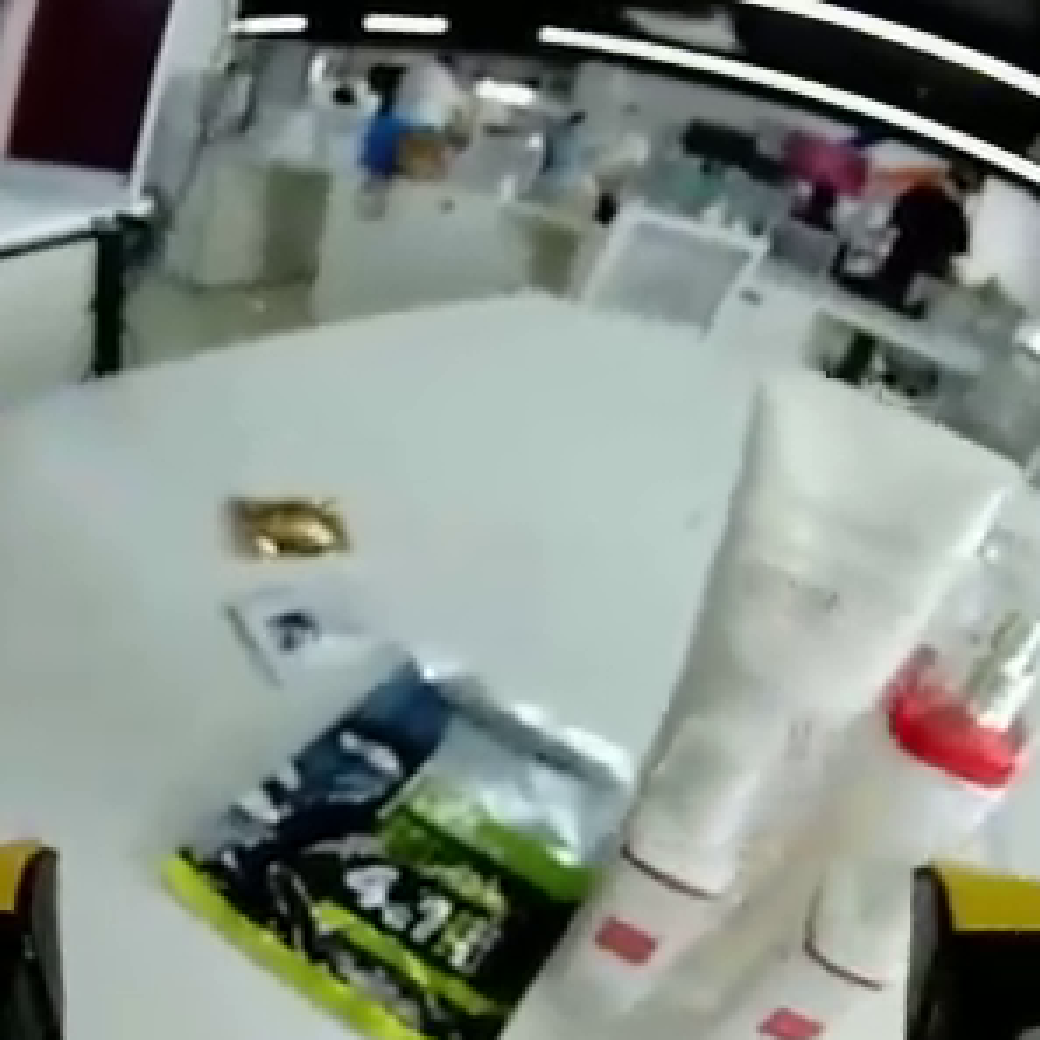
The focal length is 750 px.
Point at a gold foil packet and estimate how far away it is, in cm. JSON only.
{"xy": [281, 527], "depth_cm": 40.0}
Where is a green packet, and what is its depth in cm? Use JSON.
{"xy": [407, 873], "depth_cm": 22.8}
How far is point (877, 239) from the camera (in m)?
3.396
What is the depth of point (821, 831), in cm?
16.4
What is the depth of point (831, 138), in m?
3.296
